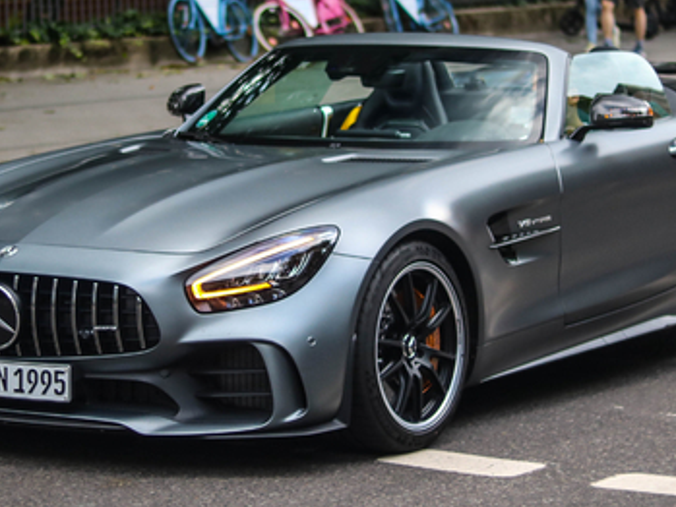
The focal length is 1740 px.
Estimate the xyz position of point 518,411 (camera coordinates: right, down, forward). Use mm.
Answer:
(636, 557, 6191)

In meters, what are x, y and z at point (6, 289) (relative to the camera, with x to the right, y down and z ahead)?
(-0.99, 0.11, 5.18)

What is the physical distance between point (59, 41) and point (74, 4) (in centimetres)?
65

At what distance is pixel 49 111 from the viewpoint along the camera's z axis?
16961mm

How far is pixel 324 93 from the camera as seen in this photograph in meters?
6.60

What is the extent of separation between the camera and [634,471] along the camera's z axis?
536cm

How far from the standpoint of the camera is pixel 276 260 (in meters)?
5.12

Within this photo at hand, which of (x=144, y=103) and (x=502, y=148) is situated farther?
(x=144, y=103)

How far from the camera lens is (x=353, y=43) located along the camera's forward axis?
22.2ft

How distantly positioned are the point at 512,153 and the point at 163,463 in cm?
166

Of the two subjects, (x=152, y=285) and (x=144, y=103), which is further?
(x=144, y=103)

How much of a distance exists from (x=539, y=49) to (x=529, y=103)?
0.35 metres

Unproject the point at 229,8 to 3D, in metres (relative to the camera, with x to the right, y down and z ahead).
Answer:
(-1.38, -3.11, 22.04)

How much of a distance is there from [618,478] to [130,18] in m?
16.6

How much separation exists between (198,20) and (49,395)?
16808 mm

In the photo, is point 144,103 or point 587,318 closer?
point 587,318

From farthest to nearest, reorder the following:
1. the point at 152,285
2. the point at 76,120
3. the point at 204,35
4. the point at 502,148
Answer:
the point at 204,35 → the point at 76,120 → the point at 502,148 → the point at 152,285

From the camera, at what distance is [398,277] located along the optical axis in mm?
5339

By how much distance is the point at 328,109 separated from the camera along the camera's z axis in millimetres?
6557

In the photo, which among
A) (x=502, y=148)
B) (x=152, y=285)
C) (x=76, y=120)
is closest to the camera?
(x=152, y=285)

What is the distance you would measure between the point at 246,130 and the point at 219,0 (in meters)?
15.5

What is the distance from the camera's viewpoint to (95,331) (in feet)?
16.7

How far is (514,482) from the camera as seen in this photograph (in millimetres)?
5222
